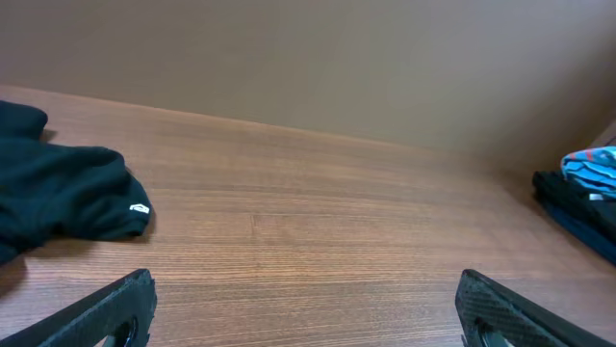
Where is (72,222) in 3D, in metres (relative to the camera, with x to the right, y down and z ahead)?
(-0.206, 0.042, 0.269)

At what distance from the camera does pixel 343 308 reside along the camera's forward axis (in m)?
0.297

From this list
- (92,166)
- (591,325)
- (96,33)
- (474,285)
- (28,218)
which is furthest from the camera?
(96,33)

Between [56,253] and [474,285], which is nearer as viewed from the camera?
[474,285]

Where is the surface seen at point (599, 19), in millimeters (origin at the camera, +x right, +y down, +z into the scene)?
(608, -324, 650)

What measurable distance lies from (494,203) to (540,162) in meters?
0.430

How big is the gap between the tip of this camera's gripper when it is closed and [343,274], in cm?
25.4

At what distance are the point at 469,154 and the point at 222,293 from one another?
2.391 ft

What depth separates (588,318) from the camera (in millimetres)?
382

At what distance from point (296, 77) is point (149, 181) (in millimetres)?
332

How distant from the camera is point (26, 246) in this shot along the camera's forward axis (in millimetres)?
256

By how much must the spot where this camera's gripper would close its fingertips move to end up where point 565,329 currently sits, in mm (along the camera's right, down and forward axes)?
(51, -4, -35)

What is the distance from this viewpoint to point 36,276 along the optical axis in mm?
244

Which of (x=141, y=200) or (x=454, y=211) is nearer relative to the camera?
(x=141, y=200)

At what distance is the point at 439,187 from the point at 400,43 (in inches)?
11.11

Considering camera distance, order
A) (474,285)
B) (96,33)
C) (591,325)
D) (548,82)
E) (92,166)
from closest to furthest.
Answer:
1. (474,285)
2. (92,166)
3. (591,325)
4. (96,33)
5. (548,82)

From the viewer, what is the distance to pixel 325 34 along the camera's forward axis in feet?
1.815

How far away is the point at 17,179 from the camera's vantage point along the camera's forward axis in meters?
0.269

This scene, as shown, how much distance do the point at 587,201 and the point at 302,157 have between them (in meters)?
0.523

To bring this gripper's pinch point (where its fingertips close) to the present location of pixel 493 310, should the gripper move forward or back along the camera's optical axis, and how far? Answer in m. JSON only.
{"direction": "back", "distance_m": 0.018}

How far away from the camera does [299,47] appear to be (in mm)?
558

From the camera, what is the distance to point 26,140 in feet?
1.022

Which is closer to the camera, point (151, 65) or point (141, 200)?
point (141, 200)

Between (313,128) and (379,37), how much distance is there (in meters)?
0.216

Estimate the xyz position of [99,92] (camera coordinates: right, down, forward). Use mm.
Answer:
(-357, -140, 527)

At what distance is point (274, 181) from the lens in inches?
17.78

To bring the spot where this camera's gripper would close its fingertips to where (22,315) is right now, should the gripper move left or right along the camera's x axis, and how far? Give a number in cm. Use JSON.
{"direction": "left", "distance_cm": 20.2}
